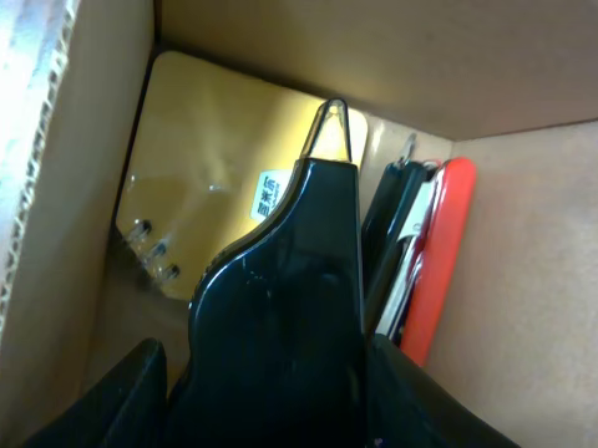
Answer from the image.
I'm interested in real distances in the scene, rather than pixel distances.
Euclidean distance the point at (269, 162) to the point at (231, 232) - 0.03 m.
3D dist the point at (116, 291) to the point at (6, 95) - 0.07 m.
estimated 3D distance, the point at (480, 253) to the point at (389, 167) - 0.04 m.
range to the point at (480, 253) - 0.14 m.
